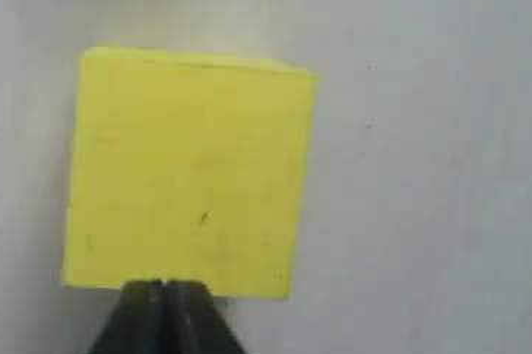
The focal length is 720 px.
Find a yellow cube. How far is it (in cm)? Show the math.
Pixel: (190, 145)
Endpoints: (71, 164), (302, 184)
Size in pixels = sqrt((302 - 71)^2 + (184 - 164)^2) = 232 px
Actual size: about 5.8 cm
Distance from the camera = focal length * actual size / size in pixels = 720 * 5.8 / 232 = 18.0 cm
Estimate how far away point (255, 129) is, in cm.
17.9
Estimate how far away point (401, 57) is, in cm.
23.8
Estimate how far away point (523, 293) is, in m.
0.252
